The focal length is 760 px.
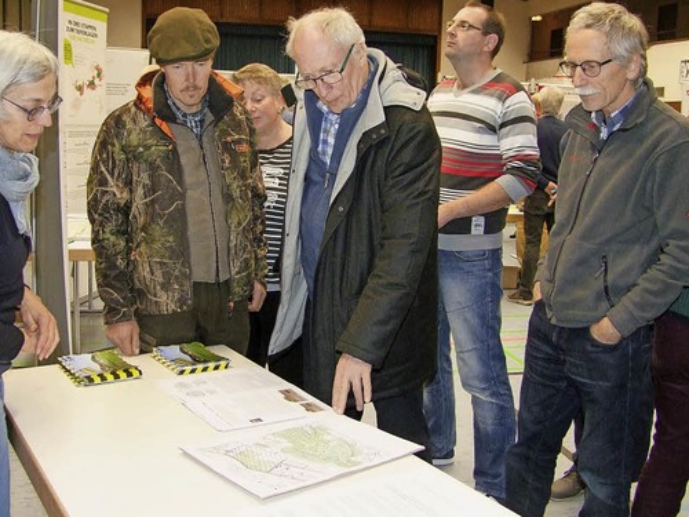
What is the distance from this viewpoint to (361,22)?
13911 millimetres

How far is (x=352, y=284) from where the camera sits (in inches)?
69.0

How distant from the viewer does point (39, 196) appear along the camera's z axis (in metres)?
2.27

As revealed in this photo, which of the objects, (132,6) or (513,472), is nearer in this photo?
(513,472)

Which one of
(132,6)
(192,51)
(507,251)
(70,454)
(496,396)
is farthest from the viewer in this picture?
(132,6)

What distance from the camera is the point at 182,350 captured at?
192cm

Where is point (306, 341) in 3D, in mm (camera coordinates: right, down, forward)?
(-94, 205, 1875)

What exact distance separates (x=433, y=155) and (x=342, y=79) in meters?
0.27

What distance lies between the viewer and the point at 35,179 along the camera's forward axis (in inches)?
56.0

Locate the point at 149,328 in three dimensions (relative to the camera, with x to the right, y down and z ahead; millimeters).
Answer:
(-545, 197, 2123)

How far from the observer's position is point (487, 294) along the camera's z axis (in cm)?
252

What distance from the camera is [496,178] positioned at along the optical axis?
8.15 ft

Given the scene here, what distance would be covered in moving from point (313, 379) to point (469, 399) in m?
2.20

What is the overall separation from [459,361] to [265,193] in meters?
0.88

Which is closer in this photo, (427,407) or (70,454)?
(70,454)

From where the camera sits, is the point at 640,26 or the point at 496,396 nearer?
the point at 640,26

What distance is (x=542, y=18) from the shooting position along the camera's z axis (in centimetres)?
1418

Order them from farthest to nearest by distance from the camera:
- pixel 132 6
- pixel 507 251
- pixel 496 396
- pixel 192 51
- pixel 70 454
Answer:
pixel 132 6 → pixel 507 251 → pixel 496 396 → pixel 192 51 → pixel 70 454

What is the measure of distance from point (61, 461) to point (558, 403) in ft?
4.21

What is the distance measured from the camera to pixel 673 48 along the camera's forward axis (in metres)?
10.6

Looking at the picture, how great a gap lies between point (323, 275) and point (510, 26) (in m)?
13.9

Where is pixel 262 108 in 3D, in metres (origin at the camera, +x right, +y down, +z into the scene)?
(-0.29, -0.52, 2.64)

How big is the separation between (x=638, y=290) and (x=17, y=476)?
2378 mm
